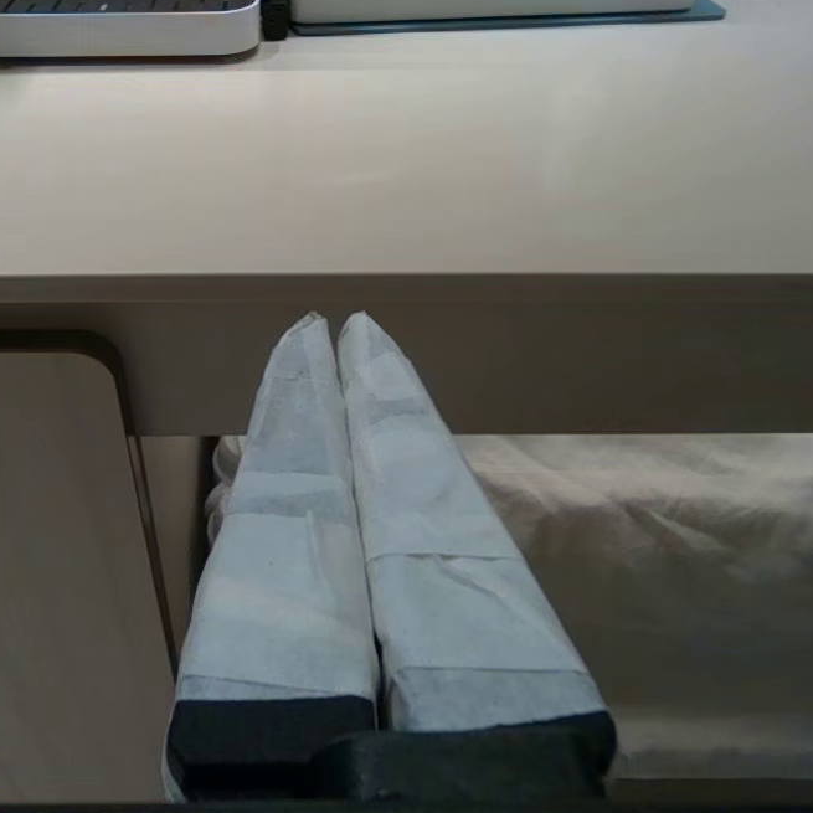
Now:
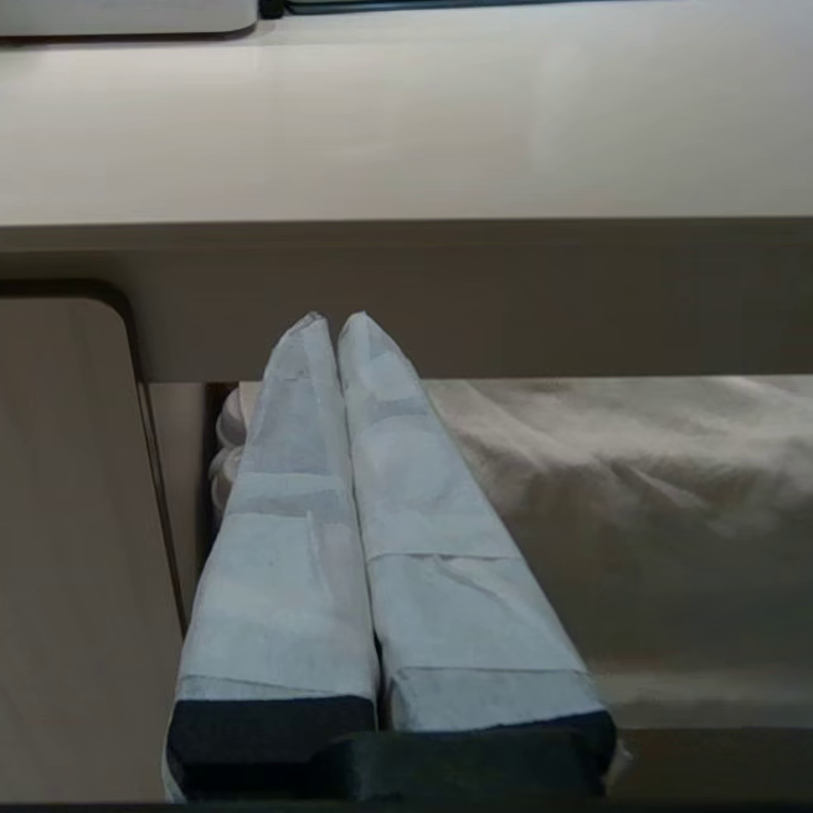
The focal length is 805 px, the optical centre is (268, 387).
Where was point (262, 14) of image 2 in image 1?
[265, 35]
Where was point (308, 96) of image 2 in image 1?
[313, 128]
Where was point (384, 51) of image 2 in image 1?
[393, 78]
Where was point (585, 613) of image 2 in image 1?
[595, 657]
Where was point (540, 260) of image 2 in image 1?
[563, 315]
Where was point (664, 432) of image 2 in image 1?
[680, 471]
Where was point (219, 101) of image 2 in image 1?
[217, 132]
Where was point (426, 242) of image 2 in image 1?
[440, 297]
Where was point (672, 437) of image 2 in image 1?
[688, 476]
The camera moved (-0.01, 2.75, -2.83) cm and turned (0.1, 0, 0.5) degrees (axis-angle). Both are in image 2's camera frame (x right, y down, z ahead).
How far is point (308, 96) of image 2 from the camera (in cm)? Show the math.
Same point in image 1: (313, 128)
Lens distortion: small
With the camera's turn undone = (313, 128) rotated by (-0.1, 0, -0.5) degrees = (311, 129)
Disparity in y = 129 - 96 = 33 px
Pixels from centre = 129 - 387 = -258 px
Depth = (focal length · move down - pixels from centre · move ahead) / disparity = (805 · 2.75 - (-258) · (-2.83)) / 33 = (2213.75 - 730.14) / 33 = 1483.61 / 33 = 45.0 cm
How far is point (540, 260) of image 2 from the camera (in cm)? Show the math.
Same point in image 1: (563, 315)
Lens distortion: small
With the camera's turn undone = (563, 315) rotated by (-0.1, 0, -0.5) degrees = (562, 314)
Disparity in y = 314 - 260 = 54 px
Pixels from centre = 314 - 387 = -73 px
Depth = (focal length · move down - pixels from centre · move ahead) / disparity = (805 · 2.75 - (-73) · (-2.83)) / 54 = (2213.75 - 206.59) / 54 = 2007.16 / 54 = 37.2 cm
